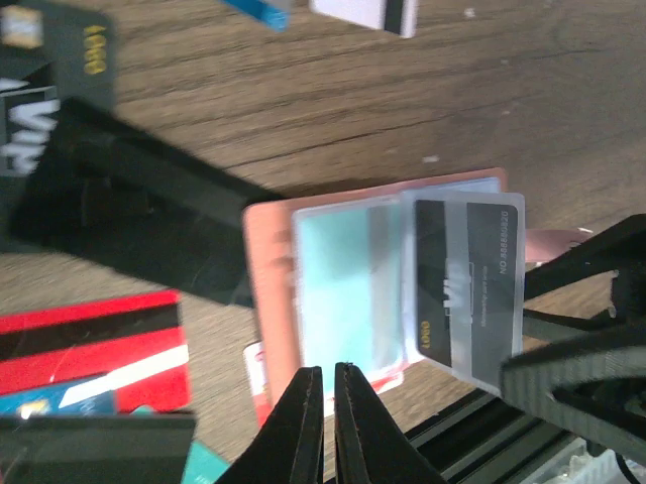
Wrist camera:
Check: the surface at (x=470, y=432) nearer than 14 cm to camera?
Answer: no
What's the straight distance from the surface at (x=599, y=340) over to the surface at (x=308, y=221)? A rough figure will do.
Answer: approx. 11 cm
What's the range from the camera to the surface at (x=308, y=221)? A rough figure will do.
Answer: approx. 17 cm
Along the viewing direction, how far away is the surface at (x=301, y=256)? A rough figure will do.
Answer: approx. 17 cm
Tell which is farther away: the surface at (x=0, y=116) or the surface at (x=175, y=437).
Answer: the surface at (x=175, y=437)
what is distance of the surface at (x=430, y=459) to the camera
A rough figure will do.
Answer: approx. 26 cm
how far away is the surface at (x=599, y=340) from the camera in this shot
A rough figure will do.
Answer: approx. 12 cm
